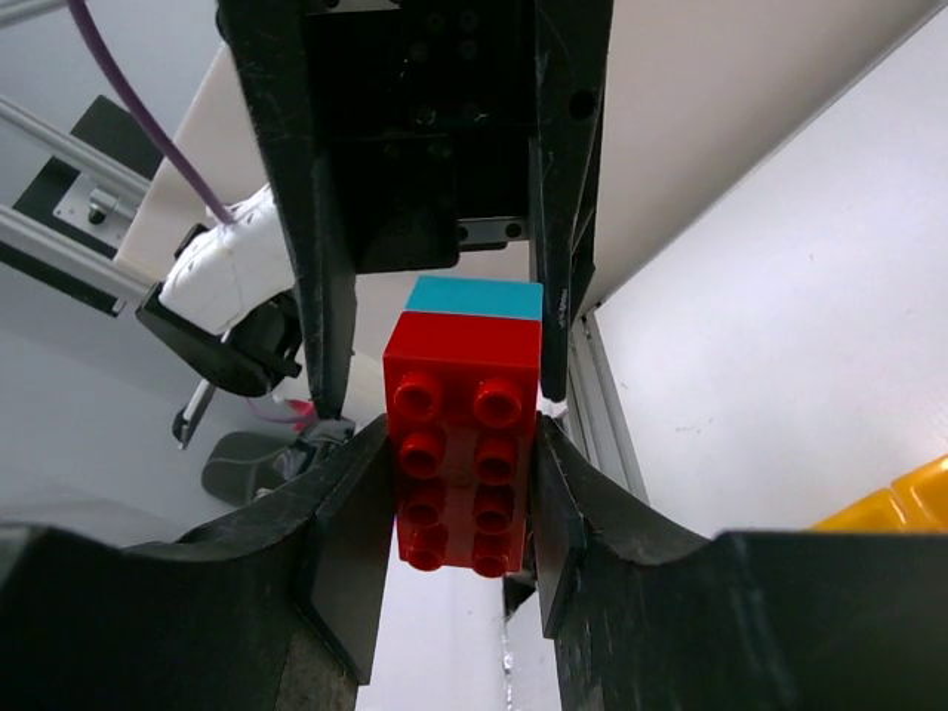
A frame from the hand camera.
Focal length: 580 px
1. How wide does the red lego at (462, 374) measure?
About 0.030 meters.
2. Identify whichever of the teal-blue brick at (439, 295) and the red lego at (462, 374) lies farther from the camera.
The teal-blue brick.
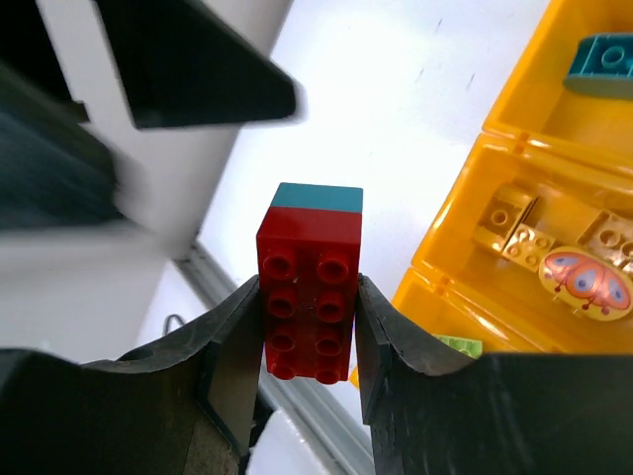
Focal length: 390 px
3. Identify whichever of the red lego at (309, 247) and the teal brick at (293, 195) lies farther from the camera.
The teal brick.
